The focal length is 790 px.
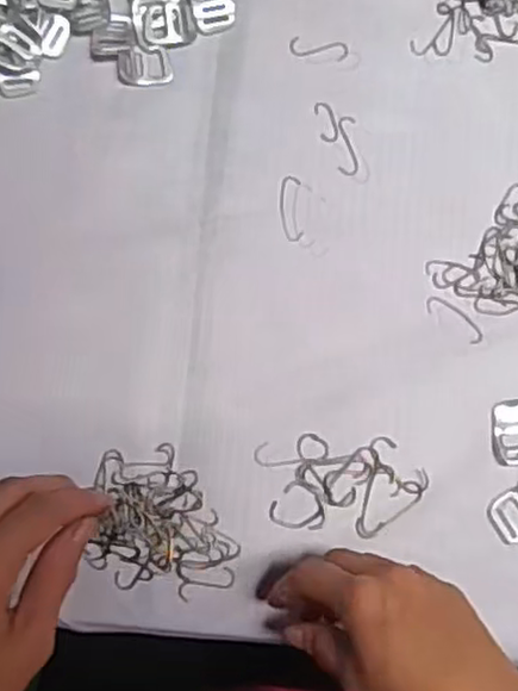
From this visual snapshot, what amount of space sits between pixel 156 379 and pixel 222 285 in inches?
2.74

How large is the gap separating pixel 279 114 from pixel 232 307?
0.416 feet

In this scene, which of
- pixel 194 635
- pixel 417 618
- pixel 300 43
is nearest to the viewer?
pixel 417 618

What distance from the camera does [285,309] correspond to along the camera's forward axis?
1.592 feet

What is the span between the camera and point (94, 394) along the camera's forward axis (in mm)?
468

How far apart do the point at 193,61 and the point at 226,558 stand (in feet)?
1.002

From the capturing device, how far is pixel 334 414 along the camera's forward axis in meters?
0.482

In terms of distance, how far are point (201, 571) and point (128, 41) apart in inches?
12.81

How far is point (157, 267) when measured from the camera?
0.478 meters

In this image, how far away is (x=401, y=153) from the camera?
0.506 metres

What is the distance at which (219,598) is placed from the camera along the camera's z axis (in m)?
0.461

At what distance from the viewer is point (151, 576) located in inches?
18.00

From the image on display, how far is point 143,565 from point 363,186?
10.50 inches

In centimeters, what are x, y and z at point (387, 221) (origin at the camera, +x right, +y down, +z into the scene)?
(8.1, -7.9, 49.9)

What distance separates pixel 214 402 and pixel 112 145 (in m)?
0.170

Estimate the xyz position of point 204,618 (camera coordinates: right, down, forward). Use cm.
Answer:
(-3.2, 15.7, 45.8)

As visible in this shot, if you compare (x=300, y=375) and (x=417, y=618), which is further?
(x=300, y=375)

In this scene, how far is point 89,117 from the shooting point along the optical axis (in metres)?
0.480

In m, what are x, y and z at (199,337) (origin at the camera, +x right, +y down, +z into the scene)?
(-0.036, -0.005, 0.476)

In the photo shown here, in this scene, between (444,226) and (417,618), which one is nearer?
(417,618)

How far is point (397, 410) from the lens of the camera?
48.6 centimetres

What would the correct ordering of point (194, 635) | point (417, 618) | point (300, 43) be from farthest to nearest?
point (300, 43)
point (194, 635)
point (417, 618)

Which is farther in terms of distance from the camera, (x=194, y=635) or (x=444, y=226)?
(x=444, y=226)
